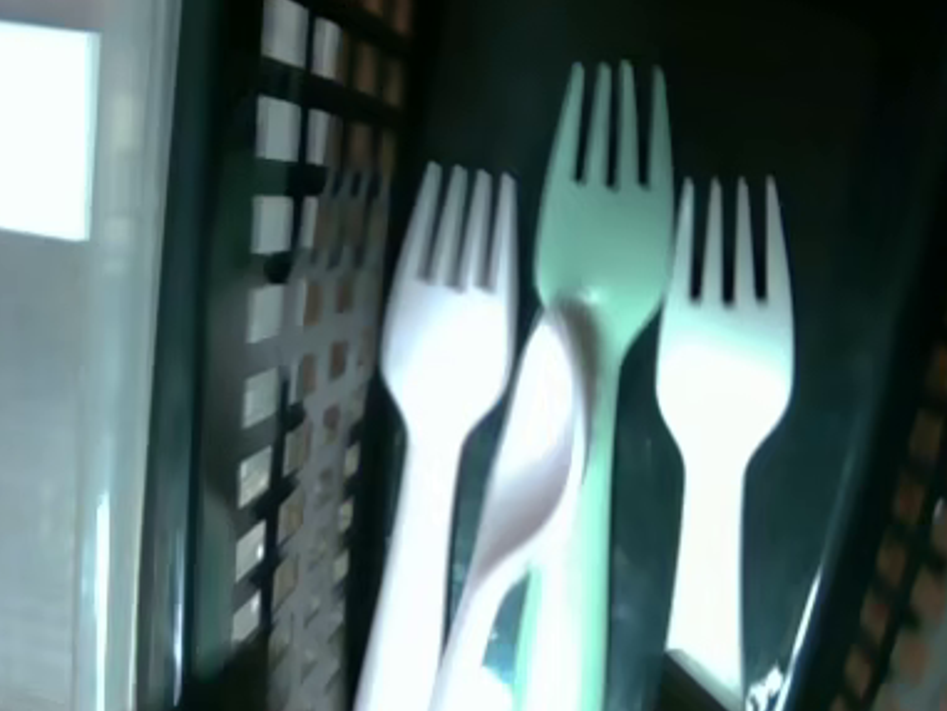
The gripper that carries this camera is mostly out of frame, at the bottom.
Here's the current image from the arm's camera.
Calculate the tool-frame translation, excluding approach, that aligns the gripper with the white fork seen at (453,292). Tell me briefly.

It's 0.1 cm to the left and 2.6 cm up.

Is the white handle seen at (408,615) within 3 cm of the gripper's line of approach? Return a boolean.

false

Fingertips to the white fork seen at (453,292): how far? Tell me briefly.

Roughly 8.9 cm.

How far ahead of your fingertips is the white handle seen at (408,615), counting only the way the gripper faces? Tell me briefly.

Approx. 7.4 cm.

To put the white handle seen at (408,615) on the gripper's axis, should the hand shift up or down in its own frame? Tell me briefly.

You'd move down.

